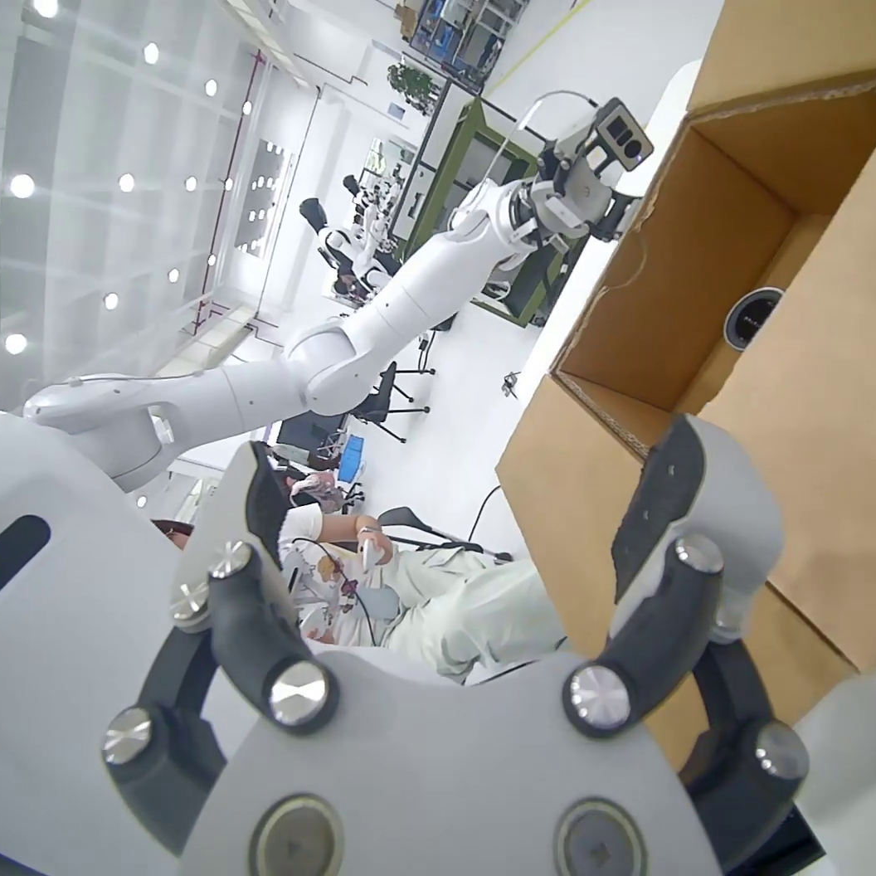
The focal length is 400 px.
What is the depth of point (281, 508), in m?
0.109
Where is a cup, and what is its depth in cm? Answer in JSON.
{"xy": [751, 315], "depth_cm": 30.2}
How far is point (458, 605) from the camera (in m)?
0.769
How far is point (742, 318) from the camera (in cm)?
30.6
